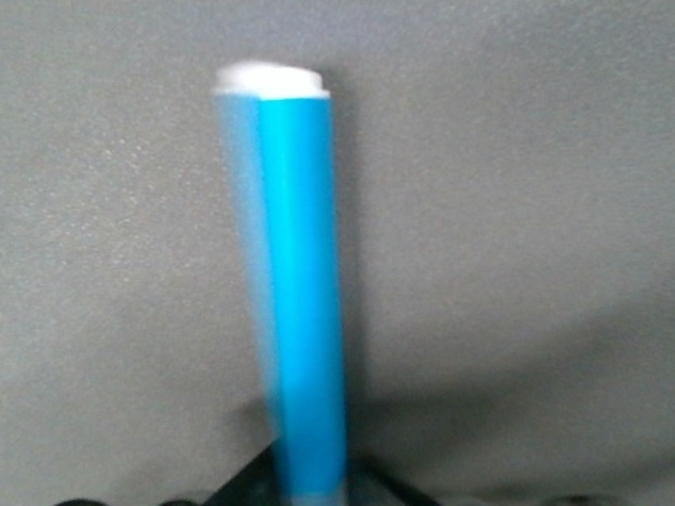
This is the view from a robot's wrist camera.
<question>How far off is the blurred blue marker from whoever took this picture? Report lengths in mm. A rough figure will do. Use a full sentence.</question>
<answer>The blurred blue marker appears at a camera distance of 124 millimeters.</answer>
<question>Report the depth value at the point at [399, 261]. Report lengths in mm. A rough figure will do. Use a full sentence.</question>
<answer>The photo places the point at [399, 261] at a depth of 136 millimeters.</answer>
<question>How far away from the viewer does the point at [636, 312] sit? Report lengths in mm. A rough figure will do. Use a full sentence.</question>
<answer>The range from the camera to the point at [636, 312] is 128 millimeters.</answer>
